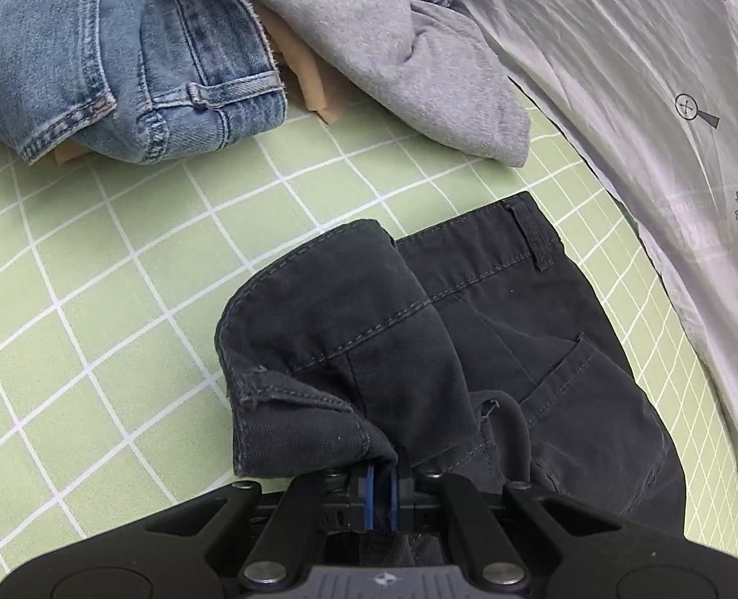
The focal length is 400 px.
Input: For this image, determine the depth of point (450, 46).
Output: roughly 10.1 in
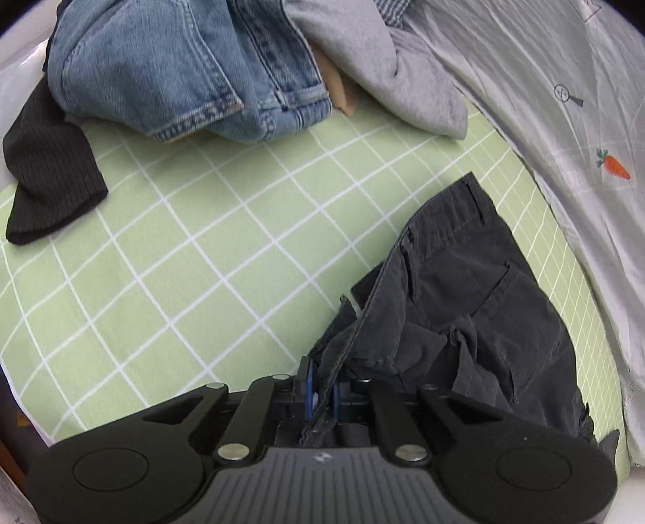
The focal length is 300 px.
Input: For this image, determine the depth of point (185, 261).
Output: roughly 7.6 in
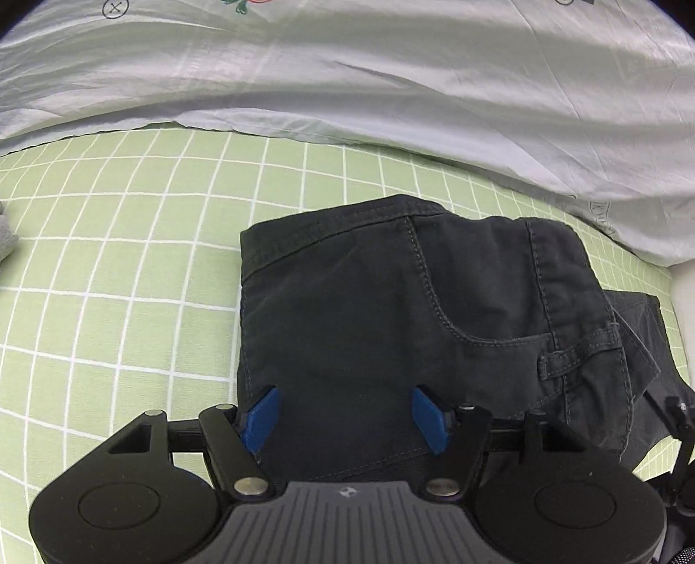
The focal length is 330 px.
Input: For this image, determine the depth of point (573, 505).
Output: roughly 1.7 in
